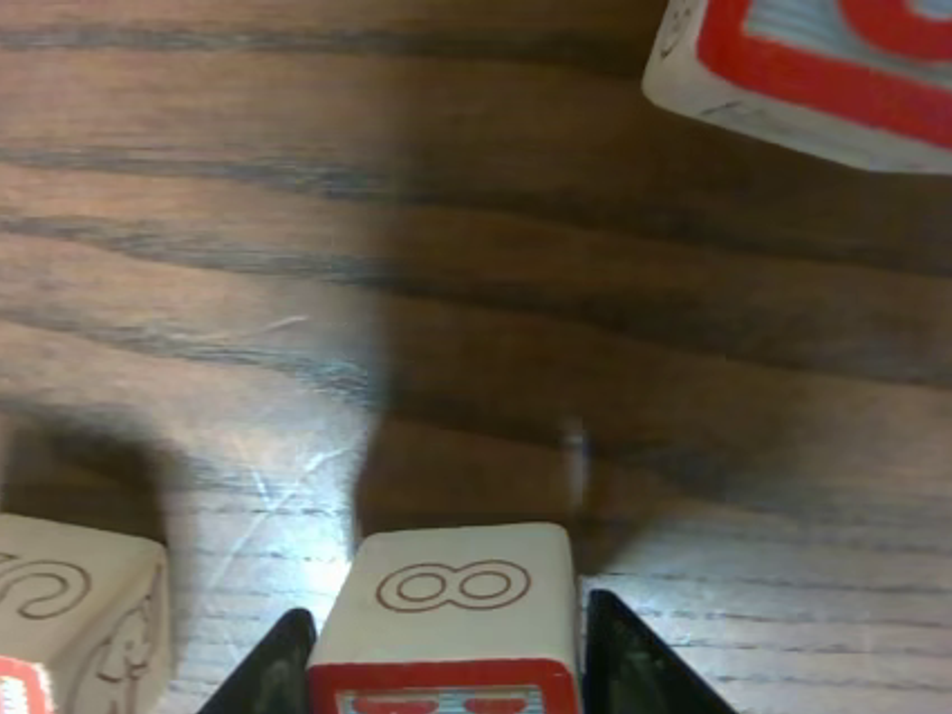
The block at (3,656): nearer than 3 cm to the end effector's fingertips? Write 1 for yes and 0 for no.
0
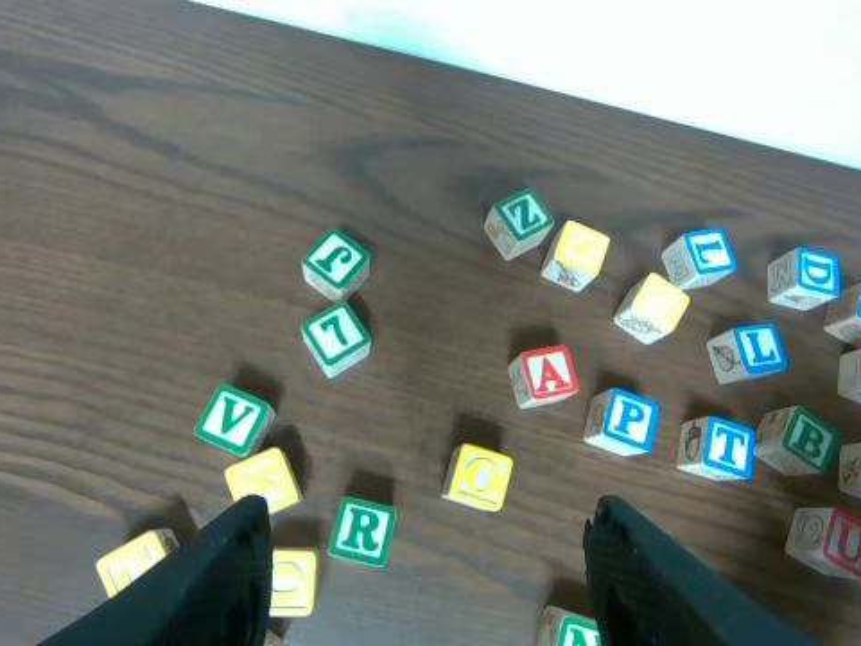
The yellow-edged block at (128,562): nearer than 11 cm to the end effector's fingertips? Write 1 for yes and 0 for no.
0
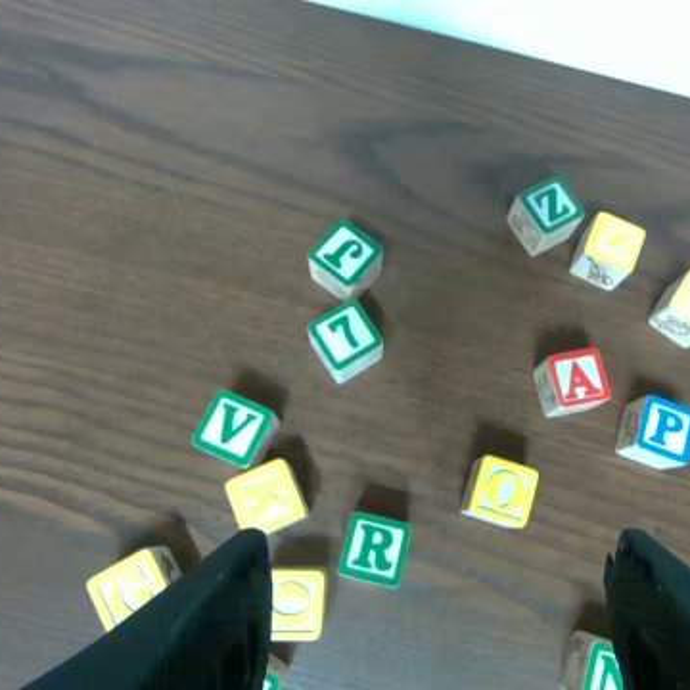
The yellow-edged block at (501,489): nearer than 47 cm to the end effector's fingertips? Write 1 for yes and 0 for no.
1
